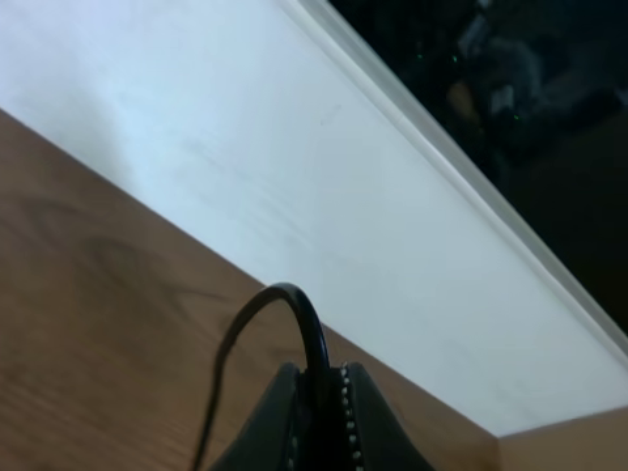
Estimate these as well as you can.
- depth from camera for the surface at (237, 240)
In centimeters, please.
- The camera is 65.9 centimeters from the surface at (237, 240).
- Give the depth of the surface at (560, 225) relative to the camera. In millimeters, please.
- The camera is 847 millimeters from the surface at (560, 225).
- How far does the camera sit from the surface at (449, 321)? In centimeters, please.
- Around 73.6 centimeters.
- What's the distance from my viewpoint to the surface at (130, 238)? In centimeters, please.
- 59.2 centimeters from the camera.
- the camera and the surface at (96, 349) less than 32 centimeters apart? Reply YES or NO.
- NO
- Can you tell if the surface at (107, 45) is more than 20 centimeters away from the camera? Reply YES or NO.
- YES
